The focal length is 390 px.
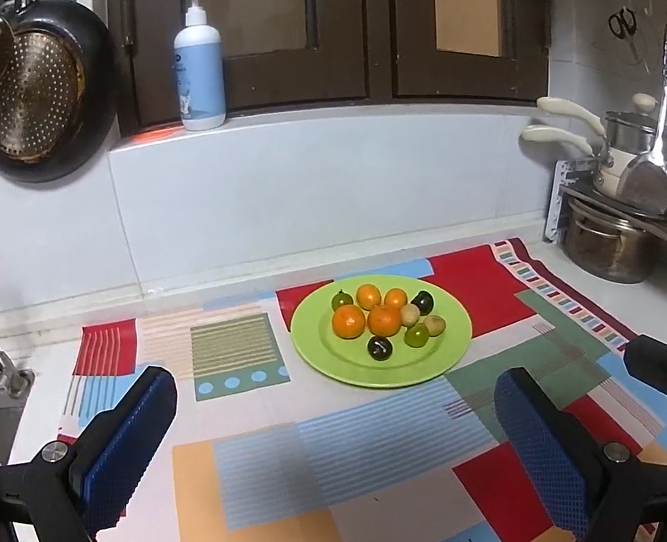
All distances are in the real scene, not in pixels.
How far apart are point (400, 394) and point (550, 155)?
0.529 m

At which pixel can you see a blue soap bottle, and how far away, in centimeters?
[200,75], 39.7 centimeters

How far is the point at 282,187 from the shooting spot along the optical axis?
19.41 inches

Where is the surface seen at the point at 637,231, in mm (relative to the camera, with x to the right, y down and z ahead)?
(483, -59, 474)

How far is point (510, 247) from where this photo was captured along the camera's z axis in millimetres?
624

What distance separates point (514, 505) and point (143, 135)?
571mm

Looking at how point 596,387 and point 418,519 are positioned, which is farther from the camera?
point 596,387

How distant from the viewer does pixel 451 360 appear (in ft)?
1.297

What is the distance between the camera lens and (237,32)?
1.472 ft

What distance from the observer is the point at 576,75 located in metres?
0.549

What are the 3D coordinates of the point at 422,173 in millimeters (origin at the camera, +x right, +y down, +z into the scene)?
(131, -143, 549)

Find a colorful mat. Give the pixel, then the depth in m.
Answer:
(276, 493), 0.286 m

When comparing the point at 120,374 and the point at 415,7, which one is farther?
the point at 415,7

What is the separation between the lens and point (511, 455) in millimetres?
299

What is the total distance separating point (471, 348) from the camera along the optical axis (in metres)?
0.435

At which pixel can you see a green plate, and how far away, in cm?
[333, 369], 40.0 cm

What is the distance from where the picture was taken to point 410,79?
541mm

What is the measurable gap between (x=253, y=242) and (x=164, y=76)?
26.0cm

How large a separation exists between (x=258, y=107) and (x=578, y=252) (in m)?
0.572

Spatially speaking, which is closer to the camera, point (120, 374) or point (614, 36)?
point (120, 374)
